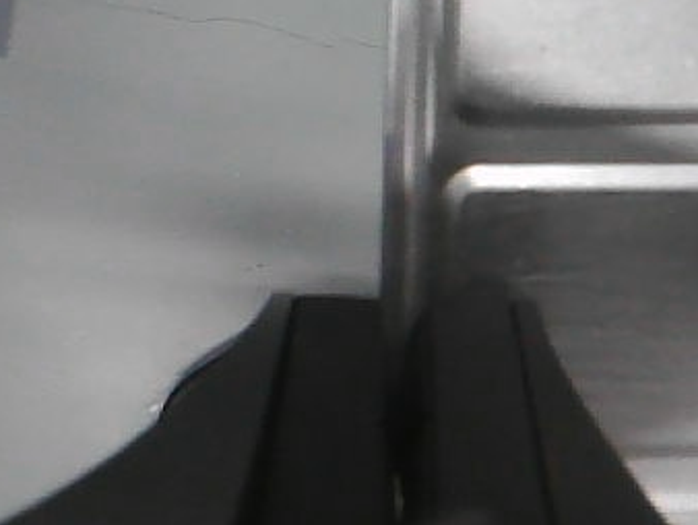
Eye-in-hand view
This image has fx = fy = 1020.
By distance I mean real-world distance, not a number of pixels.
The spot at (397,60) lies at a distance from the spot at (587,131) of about 0.026 m.
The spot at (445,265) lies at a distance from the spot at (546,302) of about 0.017 m.
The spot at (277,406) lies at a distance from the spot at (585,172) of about 0.056 m.
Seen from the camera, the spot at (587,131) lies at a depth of 0.128 m.
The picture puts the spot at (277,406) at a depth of 0.095 m.
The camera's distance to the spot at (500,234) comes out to 0.132 m.
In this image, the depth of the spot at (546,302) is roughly 0.137 m.
